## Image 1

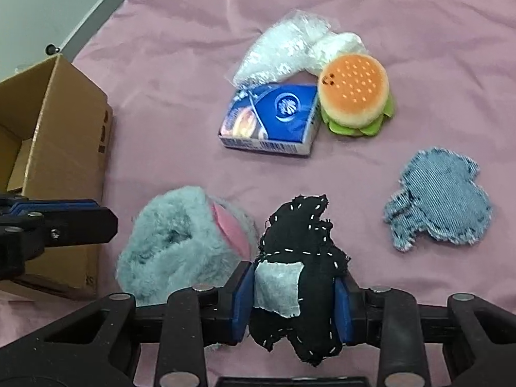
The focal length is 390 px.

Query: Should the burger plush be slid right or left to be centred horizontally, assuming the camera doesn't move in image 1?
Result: left
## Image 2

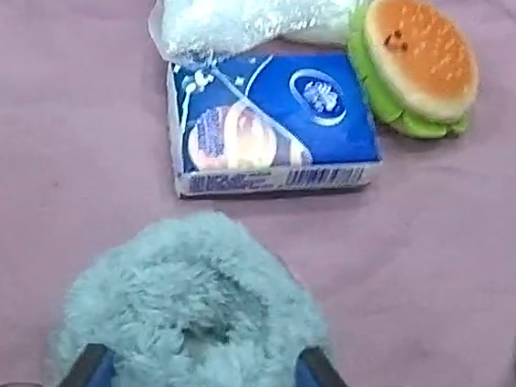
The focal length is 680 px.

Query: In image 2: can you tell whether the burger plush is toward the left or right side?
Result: right
